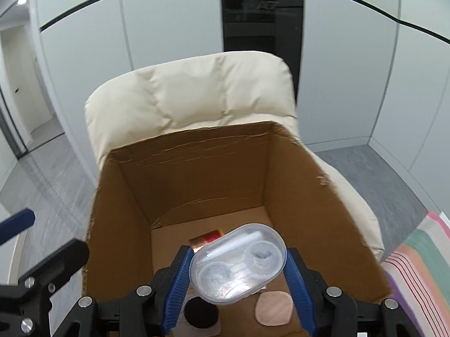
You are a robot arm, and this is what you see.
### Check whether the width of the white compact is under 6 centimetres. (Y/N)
Y

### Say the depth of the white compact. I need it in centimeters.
11.2

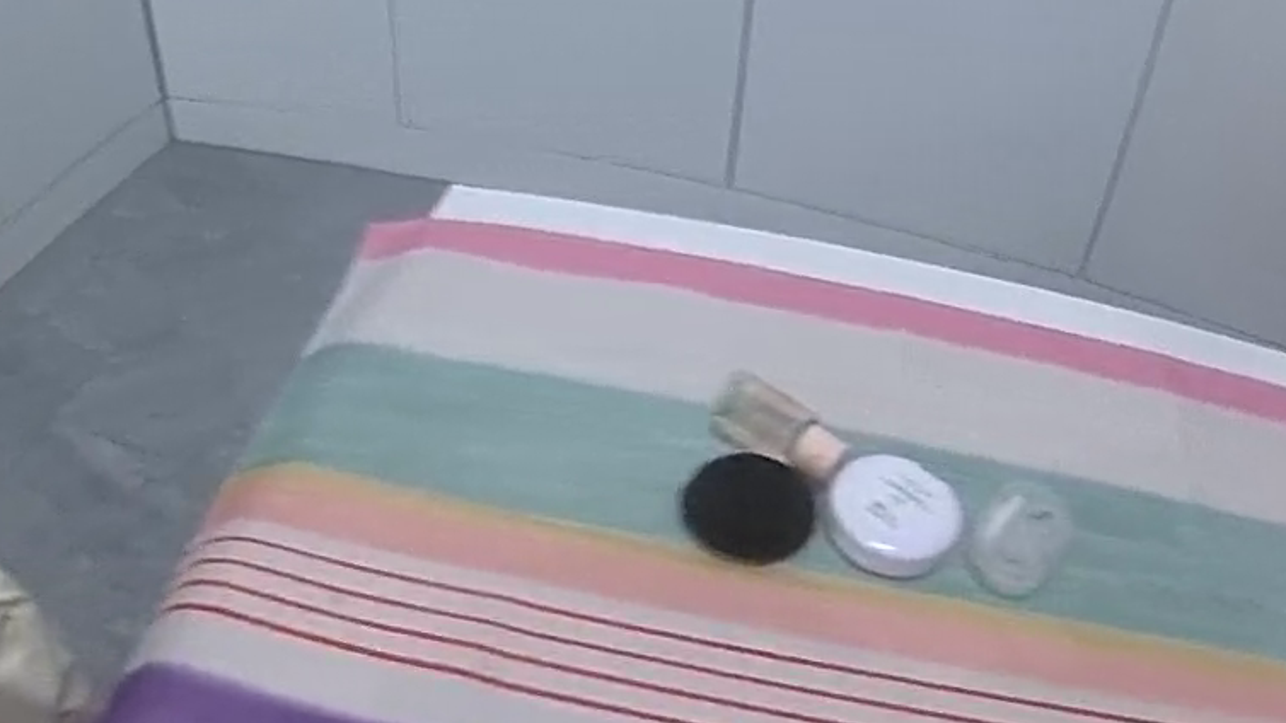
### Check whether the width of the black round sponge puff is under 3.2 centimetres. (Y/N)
N

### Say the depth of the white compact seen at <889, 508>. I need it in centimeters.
41.1

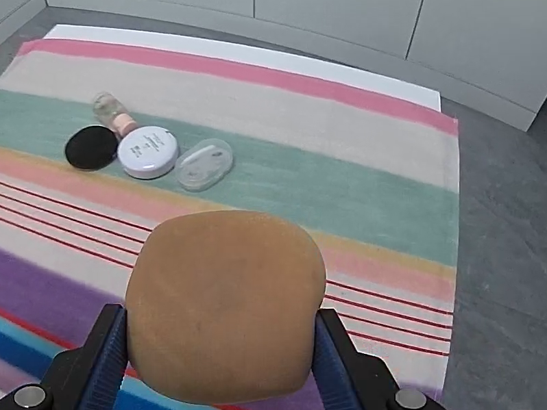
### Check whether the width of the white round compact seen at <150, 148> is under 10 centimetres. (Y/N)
Y

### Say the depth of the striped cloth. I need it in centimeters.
35.7

